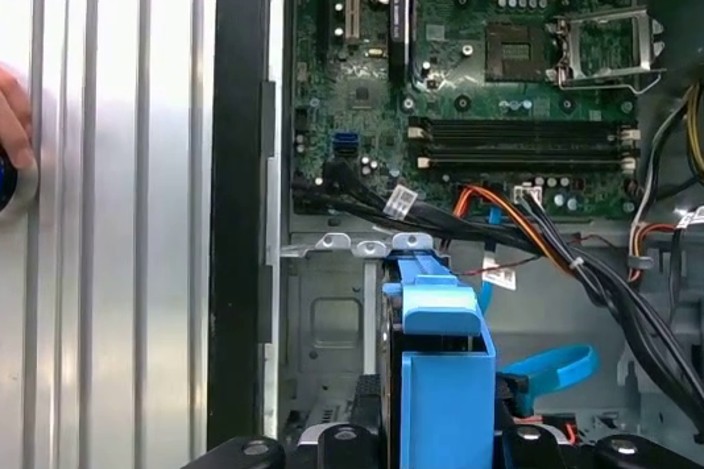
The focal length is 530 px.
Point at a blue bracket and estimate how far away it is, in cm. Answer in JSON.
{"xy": [447, 389], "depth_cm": 11.2}
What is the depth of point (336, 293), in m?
0.377
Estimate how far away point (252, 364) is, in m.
0.206
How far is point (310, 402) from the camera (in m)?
0.371
